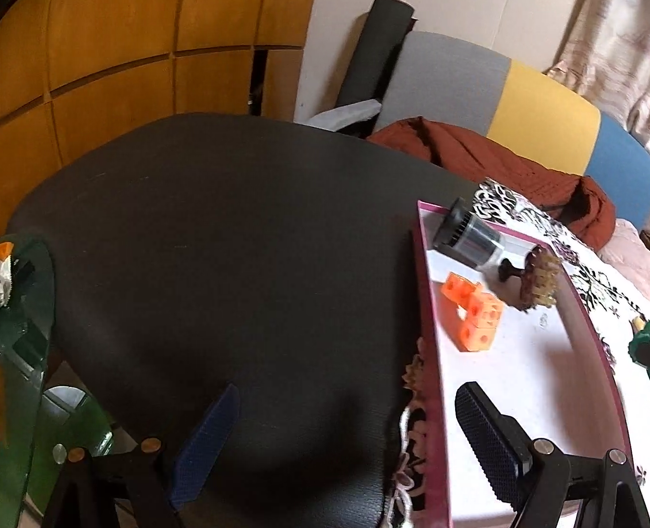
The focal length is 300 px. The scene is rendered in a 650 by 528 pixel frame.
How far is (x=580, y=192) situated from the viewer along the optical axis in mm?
589

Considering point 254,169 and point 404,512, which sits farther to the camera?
point 254,169

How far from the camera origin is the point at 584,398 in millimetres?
167

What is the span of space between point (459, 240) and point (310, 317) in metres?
0.16

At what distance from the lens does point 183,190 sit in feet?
1.08

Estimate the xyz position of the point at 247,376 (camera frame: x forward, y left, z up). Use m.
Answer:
(0.171, 0.049, -0.069)

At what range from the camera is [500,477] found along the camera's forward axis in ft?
0.19

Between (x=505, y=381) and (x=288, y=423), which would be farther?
(x=505, y=381)

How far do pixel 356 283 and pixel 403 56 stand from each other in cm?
100.5

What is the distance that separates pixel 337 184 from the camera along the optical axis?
370mm

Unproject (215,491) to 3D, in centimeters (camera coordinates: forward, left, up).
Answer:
(11.5, 6.2, -11.8)

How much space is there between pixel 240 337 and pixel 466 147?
0.77 m

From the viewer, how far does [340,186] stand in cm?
36.6

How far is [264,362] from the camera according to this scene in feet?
0.59

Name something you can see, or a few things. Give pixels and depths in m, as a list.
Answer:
- dark cylinder (469, 241): 0.259 m
- orange blocks (476, 316): 0.187 m
- rust cloth (483, 162): 0.662 m
- tray (428, 359): 0.177 m

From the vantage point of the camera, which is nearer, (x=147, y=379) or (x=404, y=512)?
(x=404, y=512)

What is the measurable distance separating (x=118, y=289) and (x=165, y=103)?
74.1 centimetres

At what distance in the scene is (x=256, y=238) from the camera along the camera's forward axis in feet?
0.89
